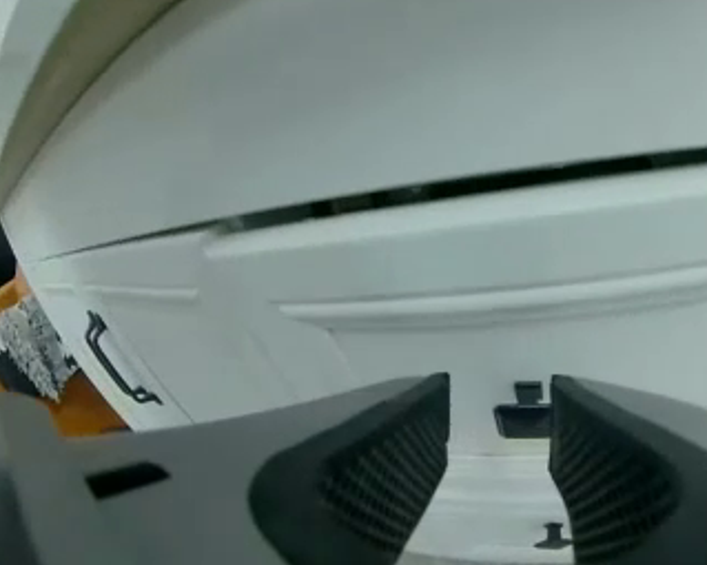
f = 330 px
How far from the camera would you say point (402,9) is? -> The camera is 7.4 cm from point (402,9).
Depth of point (626,94) from the viewer? -> Point (626,94) sits about 5.7 cm away.
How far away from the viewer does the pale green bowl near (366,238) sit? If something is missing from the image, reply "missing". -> missing
Where in the image do you see any drawer, and how far from the camera (in centimetres)? If something is missing from the image, reply "missing". -> (515,293), 10.9 cm
